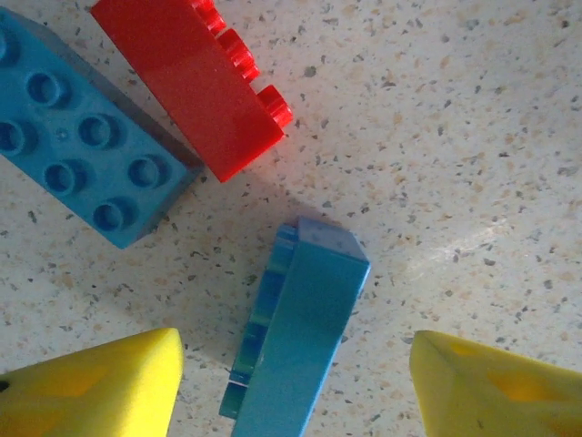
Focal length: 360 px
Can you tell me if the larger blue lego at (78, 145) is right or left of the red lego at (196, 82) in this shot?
Left
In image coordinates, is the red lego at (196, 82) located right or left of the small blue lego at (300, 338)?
Left
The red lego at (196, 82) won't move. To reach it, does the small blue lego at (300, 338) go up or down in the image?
Up
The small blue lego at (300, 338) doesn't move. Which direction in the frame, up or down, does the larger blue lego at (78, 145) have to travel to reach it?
Down
